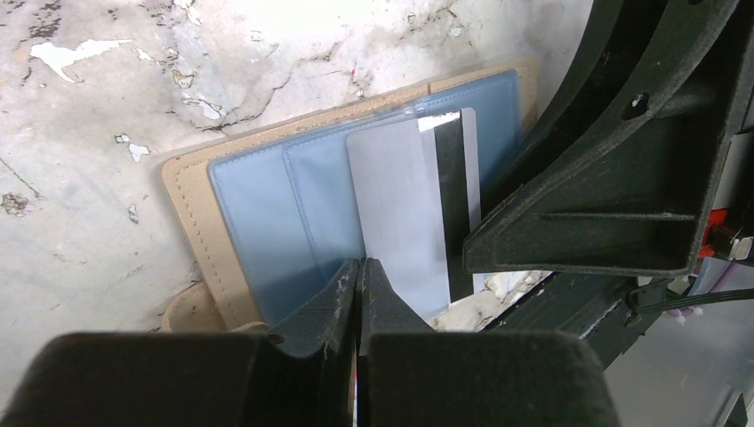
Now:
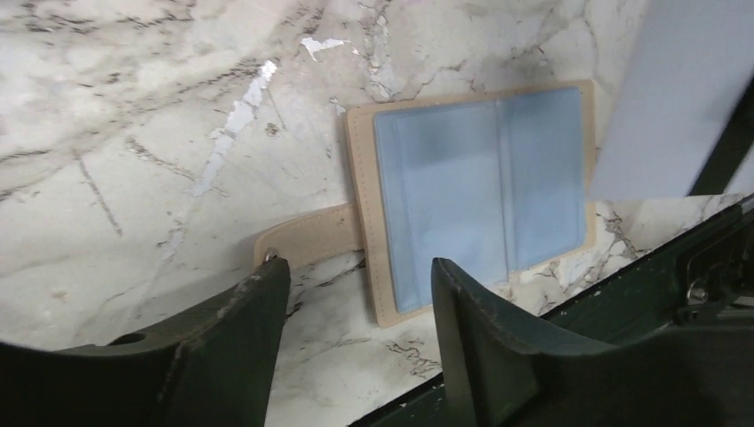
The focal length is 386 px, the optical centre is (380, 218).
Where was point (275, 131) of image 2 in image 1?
[21, 204]
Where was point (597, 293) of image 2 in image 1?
[541, 291]
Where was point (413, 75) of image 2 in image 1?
[255, 78]
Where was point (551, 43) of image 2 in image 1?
[466, 1]
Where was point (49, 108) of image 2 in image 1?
out of view
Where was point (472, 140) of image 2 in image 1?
[360, 156]
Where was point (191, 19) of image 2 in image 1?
out of view
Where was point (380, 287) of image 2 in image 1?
hidden
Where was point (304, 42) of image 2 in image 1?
[38, 52]
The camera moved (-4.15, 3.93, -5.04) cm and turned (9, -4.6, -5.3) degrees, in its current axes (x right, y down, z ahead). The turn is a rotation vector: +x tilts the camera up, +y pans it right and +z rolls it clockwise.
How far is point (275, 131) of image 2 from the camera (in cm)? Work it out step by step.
Same point in image 1: (21, 204)
Lens distortion: small
Corrected for the turn = (21, 204) rotated by (-9, 4.6, 5.3) degrees = (75, 234)
Parallax in x = 75 - 275 = -200 px
Pixels from centre = 75 - 380 = -305 px
Depth = (focal length * move right - pixels from centre * move ahead) / parallax = (386 * (-4.15) - (-305) * (-5.04)) / (-200) = (-1601.9 - 1537.2) / (-200) = -3139.1 / (-200) = 15.7 cm
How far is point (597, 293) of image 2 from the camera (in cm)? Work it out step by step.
Same point in image 1: (541, 291)
Lens distortion: small
Corrected for the turn = (541, 291) rotated by (-9, 4.6, 5.3) degrees = (576, 378)
Parallax in y = 378 - 293 = 85 px
Pixels from centre = 378 - 218 = 160 px
Depth = (focal length * move down - pixels from centre * move ahead) / parallax = (386 * 3.93 - 160 * (-5.04)) / 85 = (1516.98 - (-806.4)) / 85 = 2323.38 / 85 = 27.3 cm
